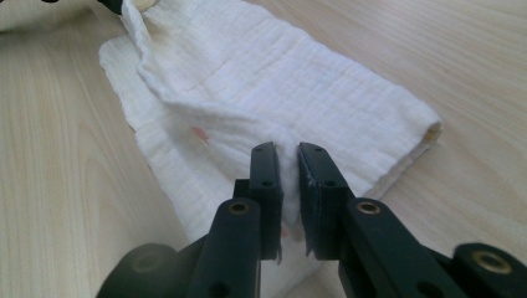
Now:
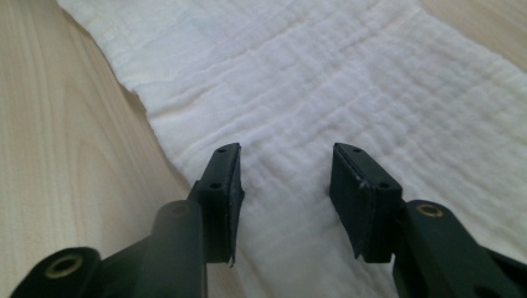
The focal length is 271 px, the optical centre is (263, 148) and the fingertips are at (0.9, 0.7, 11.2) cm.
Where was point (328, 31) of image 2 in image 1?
[247, 62]
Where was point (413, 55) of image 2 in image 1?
[300, 67]
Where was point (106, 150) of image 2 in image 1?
[104, 163]
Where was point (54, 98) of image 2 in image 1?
[71, 135]
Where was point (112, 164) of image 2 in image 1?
[107, 171]
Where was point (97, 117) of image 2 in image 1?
[99, 142]
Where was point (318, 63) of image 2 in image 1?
[240, 85]
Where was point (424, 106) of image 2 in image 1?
[305, 99]
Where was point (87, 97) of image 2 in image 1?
[93, 130]
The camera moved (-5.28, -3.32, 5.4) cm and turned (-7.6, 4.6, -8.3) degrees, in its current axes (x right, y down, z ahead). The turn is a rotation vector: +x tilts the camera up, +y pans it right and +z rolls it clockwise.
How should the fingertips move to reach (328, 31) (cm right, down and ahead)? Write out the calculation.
Match in image 1: (247, 62)
Lens distortion: small
Without the rotation = (247, 62) rotated by (7.6, -4.6, 8.3) degrees = (240, 17)
Disparity in x = 240 - 328 = -88 px
Pixels from centre = 240 - 263 = -23 px
Depth = (focal length · move right - pixels from centre · move ahead) / disparity = (271 · (-5.28) - (-23) · 5.4) / (-88) = (-1430.88 - (-124.2)) / (-88) = -1306.68 / (-88) = 14.8 cm
Right of the camera = (x - centre x) · depth / focal length = (328 - 263) · 14.8 / 271 = 3.5 cm
Down from the camera = (y - centre y) · depth / focal length = (31 - 148) · 14.8 / 271 = -6.4 cm
From the fingertips = (right, down, depth) - fingertips = (3.5, -6.4, 14.8) - (0.9, 0.7, 11.2) = (2.6, -7.1, 3.6) cm
If I closed now, would that point be between the fingertips? no
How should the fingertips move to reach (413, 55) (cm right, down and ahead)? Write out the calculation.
Match in image 1: (300, 67)
Lens distortion: small
Without the rotation = (300, 67) rotated by (7.6, -4.6, 8.3) degrees = (294, 32)
Disparity in x = 294 - 413 = -119 px
Pixels from centre = 294 - 263 = 31 px
Depth = (focal length · move right - pixels from centre · move ahead) / disparity = (271 · (-5.28) - 31 · 5.4) / (-119) = (-1430.88 - 167.4) / (-119) = -1598.28 / (-119) = 13.4 cm
Right of the camera = (x - centre x) · depth / focal length = (413 - 263) · 13.4 / 271 = 7.4 cm
Down from the camera = (y - centre y) · depth / focal length = (55 - 148) · 13.4 / 271 = -4.6 cm
From the fingertips = (right, down, depth) - fingertips = (7.4, -4.6, 13.4) - (0.9, 0.7, 11.2) = (6.5, -5.3, 2.2) cm
If I closed now, would that point be between the fingertips? no
